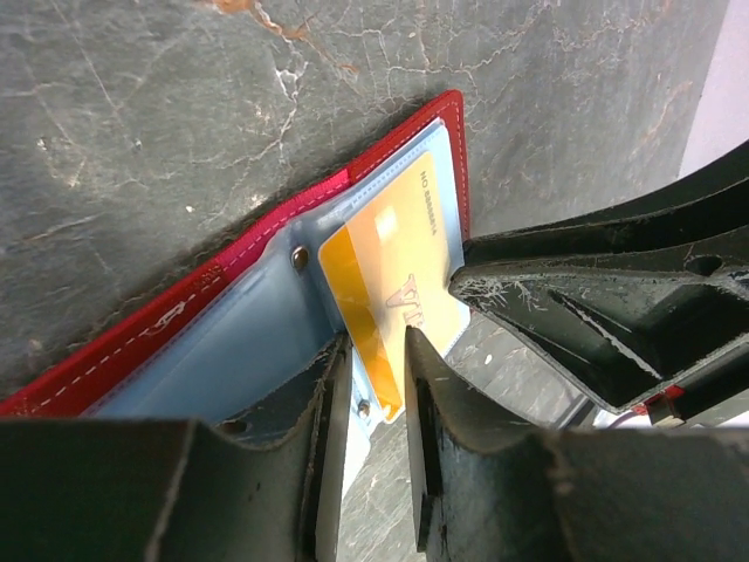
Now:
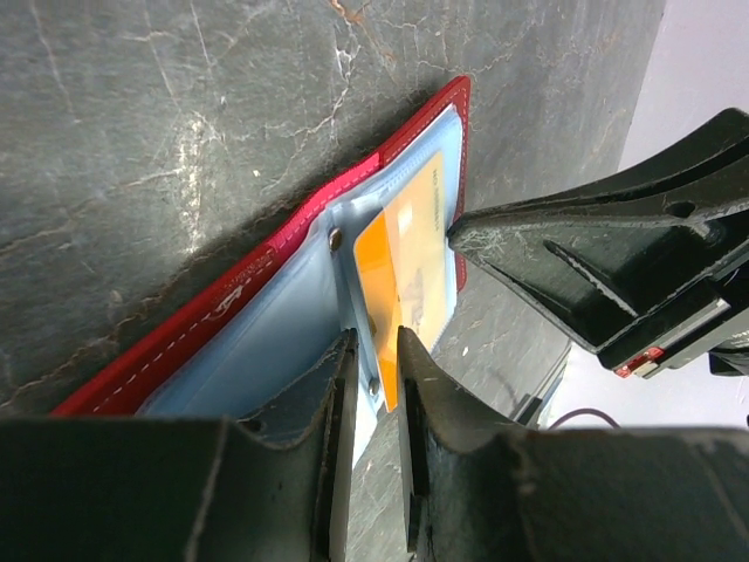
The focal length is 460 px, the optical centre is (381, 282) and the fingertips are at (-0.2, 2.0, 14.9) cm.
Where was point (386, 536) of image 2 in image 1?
[405, 548]
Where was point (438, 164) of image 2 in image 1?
[426, 166]
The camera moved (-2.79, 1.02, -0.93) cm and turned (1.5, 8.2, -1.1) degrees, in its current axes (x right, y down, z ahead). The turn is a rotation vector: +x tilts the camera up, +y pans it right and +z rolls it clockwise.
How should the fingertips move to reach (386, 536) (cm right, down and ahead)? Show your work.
Match in image 1: (405, 548)
Lens distortion: small
Without the rotation = (405, 548) rotated by (-1.5, -8.2, 1.1) degrees = (334, 565)
Shift in x = 334 − 386 = -52 px
Pixels from centre = 334 − 381 = -47 px
Depth = (focal length × move right − pixels from centre × move ahead) ÷ shift = (460 × (-2.79) − (-47) × (-0.93)) ÷ (-52) = (-1283.4 − 43.71) ÷ (-52) = -1327.11 ÷ (-52) = 25.5 cm
Right of the camera ≈ 0.3 cm
Down from the camera ≈ 14.3 cm
Offset = (right, down, depth) − fingertips = (0.3, 14.3, 25.5) − (-0.2, 2.0, 14.9) = (0.5, 12.3, 10.6) cm
Would the fingertips close on that exact spot? no
